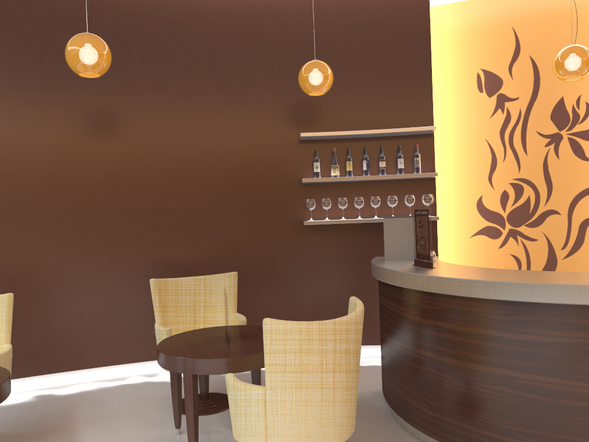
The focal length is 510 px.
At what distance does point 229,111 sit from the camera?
516cm

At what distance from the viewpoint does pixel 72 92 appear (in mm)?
4773

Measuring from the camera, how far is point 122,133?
16.1ft

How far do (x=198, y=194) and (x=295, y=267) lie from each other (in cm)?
124

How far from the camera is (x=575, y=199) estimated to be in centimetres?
538

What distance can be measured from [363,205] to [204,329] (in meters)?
2.15

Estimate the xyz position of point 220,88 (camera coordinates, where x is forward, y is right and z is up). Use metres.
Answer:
(5.14, -0.75, 1.34)

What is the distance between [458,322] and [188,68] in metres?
3.61

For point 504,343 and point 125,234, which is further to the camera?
point 125,234

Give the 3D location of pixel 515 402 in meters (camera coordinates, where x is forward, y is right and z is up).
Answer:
(2.71, 1.17, -0.96)

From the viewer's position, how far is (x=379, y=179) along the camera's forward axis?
5.14m

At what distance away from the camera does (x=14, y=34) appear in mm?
4595

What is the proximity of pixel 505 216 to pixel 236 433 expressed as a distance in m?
4.18

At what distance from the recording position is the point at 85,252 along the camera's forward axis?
4.81 metres

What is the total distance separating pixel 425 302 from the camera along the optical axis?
123 inches

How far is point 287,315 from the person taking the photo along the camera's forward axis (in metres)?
5.26

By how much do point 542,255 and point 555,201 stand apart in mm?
597

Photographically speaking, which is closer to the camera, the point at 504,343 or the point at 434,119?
the point at 504,343

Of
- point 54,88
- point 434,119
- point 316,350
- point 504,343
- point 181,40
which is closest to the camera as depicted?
point 316,350

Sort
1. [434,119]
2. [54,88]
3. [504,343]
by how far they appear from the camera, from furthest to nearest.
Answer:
[434,119], [54,88], [504,343]

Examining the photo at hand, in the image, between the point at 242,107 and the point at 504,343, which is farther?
the point at 242,107

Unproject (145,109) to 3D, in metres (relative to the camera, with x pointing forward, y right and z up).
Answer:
(4.98, -1.45, 1.09)

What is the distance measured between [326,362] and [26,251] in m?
3.43
